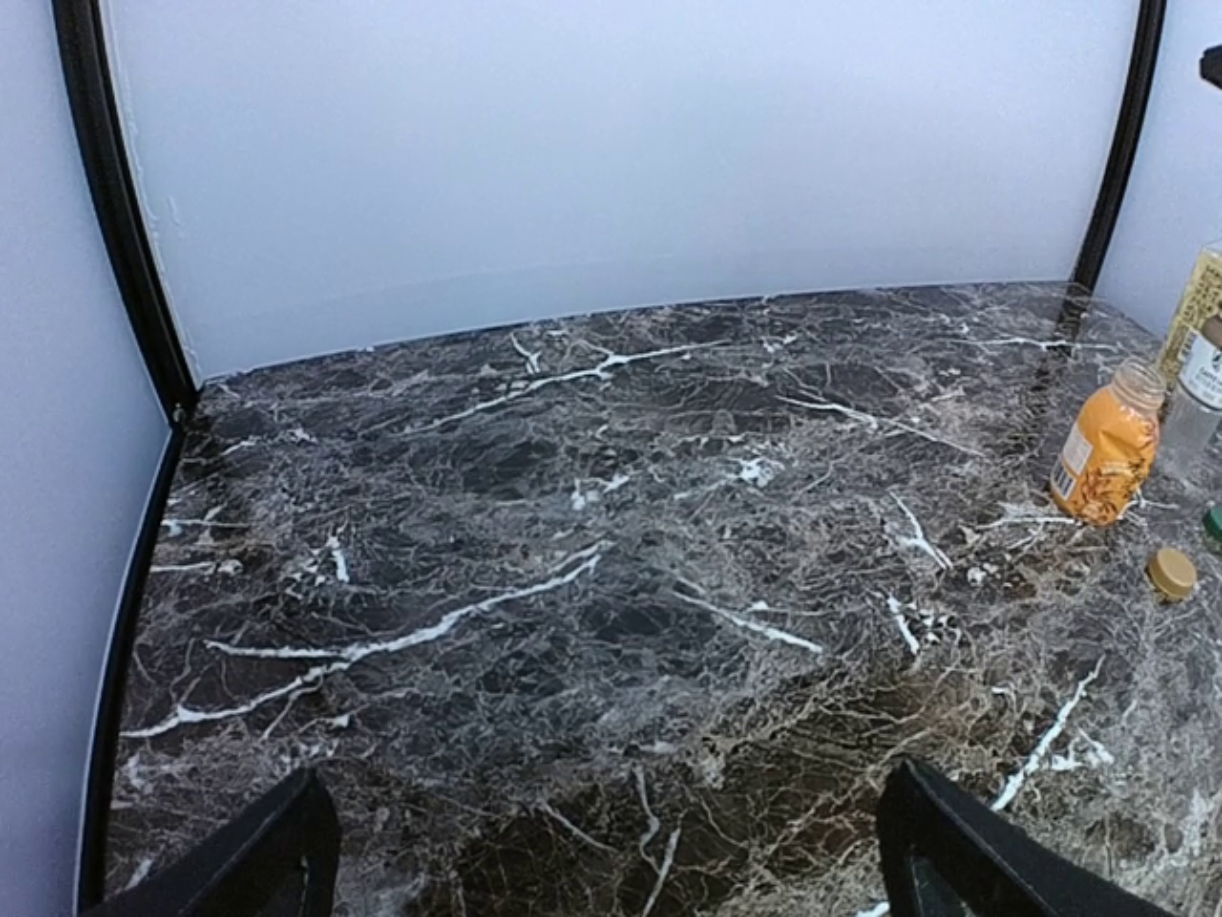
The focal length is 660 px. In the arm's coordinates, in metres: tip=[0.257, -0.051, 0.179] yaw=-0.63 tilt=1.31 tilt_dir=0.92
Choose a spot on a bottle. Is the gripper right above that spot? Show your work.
Bottle: pixel (1100, 469)
Spot straight below the gripper: below the image
Error right in the image ≈ 0.347 m
Error up in the image ≈ 0.234 m
Image right, in the arm's axes = (cos(yaw), sin(yaw)) = (cos(-0.63), sin(-0.63)) = (0.808, -0.589)
Image up, in the arm's axes = (-sin(yaw), cos(yaw)) = (0.589, 0.808)
Move = error right × image right + error up × image up = 0.347 × (0.808, -0.589) + 0.234 × (0.589, 0.808) = (0.418, -0.015) m
Goal = tip + move = (0.257, -0.051) + (0.418, -0.015) = (0.675, -0.066) m
Distance to move = √(0.418² + (-0.015)²) = 0.418 m
Lined up (within 0.02 m)? 0.418 ≥ 0.02, so no
